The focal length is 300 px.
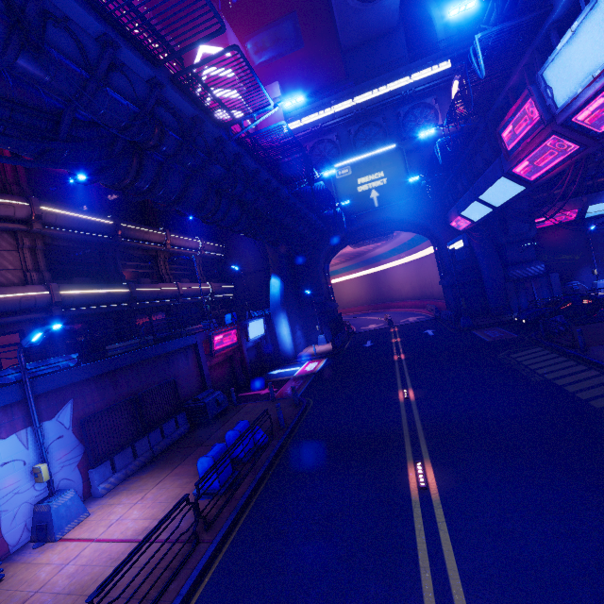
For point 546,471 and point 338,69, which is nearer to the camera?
point 546,471

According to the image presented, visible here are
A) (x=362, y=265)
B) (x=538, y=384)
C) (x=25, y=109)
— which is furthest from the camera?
(x=362, y=265)

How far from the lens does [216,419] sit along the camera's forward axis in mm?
16219

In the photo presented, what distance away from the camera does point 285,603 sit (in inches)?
221

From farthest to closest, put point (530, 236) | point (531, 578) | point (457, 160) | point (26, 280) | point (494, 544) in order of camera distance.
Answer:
point (530, 236) → point (457, 160) → point (26, 280) → point (494, 544) → point (531, 578)

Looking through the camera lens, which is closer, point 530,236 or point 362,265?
point 530,236

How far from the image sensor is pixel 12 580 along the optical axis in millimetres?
7539

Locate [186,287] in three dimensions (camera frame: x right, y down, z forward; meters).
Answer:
(-10.20, -1.29, 26.64)

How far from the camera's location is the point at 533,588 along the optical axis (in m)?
4.95

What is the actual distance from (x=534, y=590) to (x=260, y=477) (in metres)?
7.09

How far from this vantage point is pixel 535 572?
17.0 ft

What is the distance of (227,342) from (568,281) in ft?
104

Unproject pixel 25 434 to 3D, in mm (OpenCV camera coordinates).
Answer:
(-8713, 4171, 9500)

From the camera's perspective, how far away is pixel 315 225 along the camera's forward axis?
29.8 meters

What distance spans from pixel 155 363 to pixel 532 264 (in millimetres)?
30705

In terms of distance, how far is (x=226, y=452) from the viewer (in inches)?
360

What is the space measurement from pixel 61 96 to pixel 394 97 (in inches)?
1312

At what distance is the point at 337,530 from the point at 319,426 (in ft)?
19.4

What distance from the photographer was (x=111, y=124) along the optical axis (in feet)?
27.7

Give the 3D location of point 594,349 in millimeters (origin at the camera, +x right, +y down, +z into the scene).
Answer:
(13639, 2225, 14102)

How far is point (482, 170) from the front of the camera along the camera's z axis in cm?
1934

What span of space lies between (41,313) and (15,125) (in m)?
12.3
